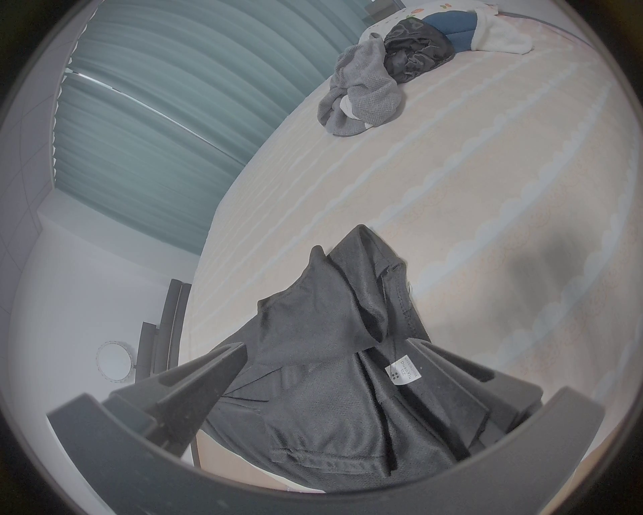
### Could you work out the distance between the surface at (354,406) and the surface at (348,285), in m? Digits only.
0.101

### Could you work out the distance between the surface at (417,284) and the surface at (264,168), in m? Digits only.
0.696

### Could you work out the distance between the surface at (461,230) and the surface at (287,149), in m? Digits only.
0.554

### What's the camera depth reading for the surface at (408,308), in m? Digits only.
0.124

